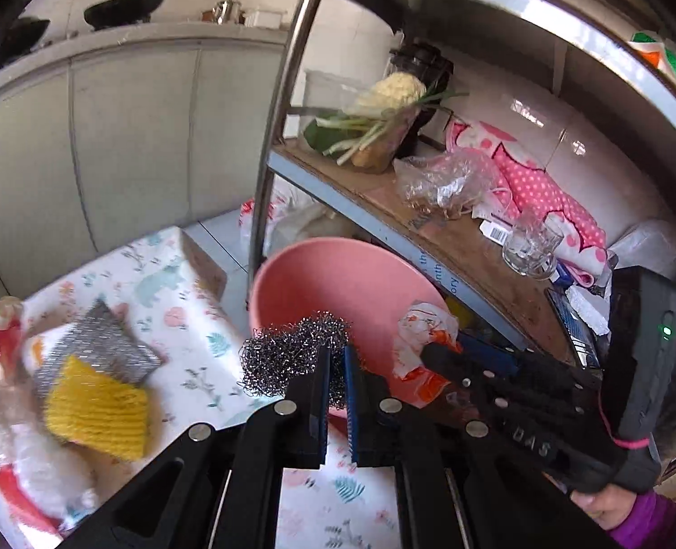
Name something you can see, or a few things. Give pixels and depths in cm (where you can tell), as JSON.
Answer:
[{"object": "glass", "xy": [531, 249]}, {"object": "wooden shelf", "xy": [466, 244], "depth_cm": 38.1}, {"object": "yellow knit cloth", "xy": [97, 411]}, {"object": "pink basin", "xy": [340, 285], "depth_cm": 38.6}, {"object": "flowered tablecloth", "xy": [196, 339], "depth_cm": 21.5}]

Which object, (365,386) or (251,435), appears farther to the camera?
(365,386)

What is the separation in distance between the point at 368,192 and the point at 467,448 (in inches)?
15.89

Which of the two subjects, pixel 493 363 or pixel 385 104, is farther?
pixel 385 104

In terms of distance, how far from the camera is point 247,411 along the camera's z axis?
0.185m

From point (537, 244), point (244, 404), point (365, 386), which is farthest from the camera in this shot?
point (537, 244)

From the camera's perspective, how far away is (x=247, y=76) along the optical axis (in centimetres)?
73.1

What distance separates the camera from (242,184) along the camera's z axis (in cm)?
107.1

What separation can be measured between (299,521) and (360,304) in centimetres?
30.7

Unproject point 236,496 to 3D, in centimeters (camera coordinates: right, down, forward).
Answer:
(-2.1, 4.5, 4.0)

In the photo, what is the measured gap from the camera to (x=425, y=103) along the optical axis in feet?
1.329

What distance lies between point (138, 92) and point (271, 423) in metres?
0.882

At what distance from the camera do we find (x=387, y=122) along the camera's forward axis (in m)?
0.400

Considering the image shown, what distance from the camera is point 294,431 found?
2.72 inches

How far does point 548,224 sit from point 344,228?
1.498 feet

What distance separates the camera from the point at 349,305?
40.9 cm

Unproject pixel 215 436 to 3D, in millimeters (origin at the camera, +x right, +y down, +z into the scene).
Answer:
(-34, 44, 62)

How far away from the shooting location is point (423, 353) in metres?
0.167
